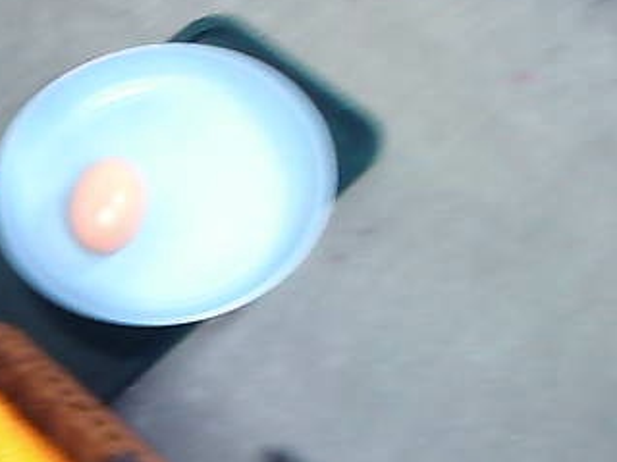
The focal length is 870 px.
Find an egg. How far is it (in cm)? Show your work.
Position in the image: (107, 195)
Edges: (70, 205), (145, 205)
Apparent span = 145 - 70 = 75 px
True span ≈ 4.5 cm
Depth = focal length × true span / apparent span = 870 × 4.5 / 75 = 52.2 cm
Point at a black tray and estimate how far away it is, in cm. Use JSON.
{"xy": [107, 359], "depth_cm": 49.9}
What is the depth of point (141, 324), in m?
0.509
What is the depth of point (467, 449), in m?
0.468
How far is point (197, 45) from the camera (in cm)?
58.1
